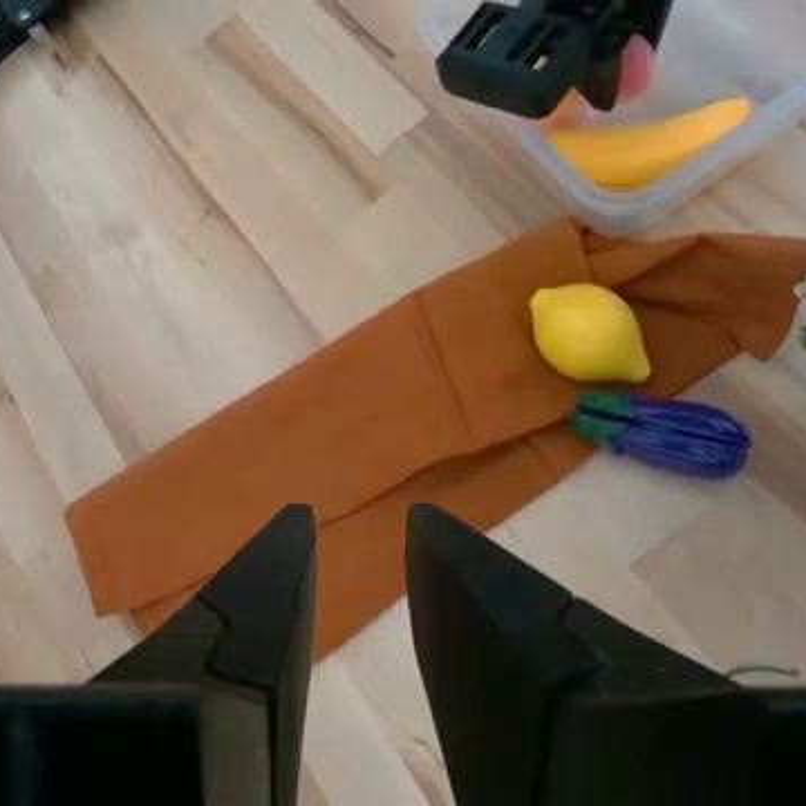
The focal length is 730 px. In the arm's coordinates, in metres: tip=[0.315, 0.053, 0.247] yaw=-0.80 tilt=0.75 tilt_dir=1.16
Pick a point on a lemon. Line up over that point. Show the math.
Lemon: at (583, 316)
Where the gripper would land: (510, 616)
Gap right in the image ≈ 0.047 m
Gap up in the image ≈ 0.132 m
Image right, in the arm's axes = (cos(yaw), sin(yaw)) = (cos(-0.80), sin(-0.80)) = (0.697, -0.717)
Image up, in the arm's axes = (-sin(yaw), cos(yaw)) = (0.717, 0.697)
Move = gap right × image right + gap up × image up = 0.047 × (0.697, -0.717) + 0.132 × (0.717, 0.697) = (0.127, 0.058) m
New position = tip + move = (0.315, 0.053) + (0.127, 0.058) = (0.442, 0.111) m
Length of the move = √(0.127² + 0.058²) = 0.140 m
Already lined up (within 0.02 m)? 0.140 ≥ 0.02, so no
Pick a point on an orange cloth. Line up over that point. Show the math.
Orange cloth: at (419, 415)
Where the gripper would land: (510, 616)
Gap right in the image ≈ -0.036 m
Gap up in the image ≈ 0.099 m
Image right, in the arm's axes = (cos(yaw), sin(yaw)) = (cos(-0.80), sin(-0.80)) = (0.697, -0.717)
Image up, in the arm's axes = (-sin(yaw), cos(yaw)) = (0.717, 0.697)
Move = gap right × image right + gap up × image up = -0.036 × (0.697, -0.717) + 0.099 × (0.717, 0.697) = (0.046, 0.095) m
New position = tip + move = (0.315, 0.053) + (0.046, 0.095) = (0.361, 0.148) m
Length of the move = √(0.046² + 0.095²) = 0.106 m
Already lined up (within 0.02 m)? 0.106 ≥ 0.02, so no
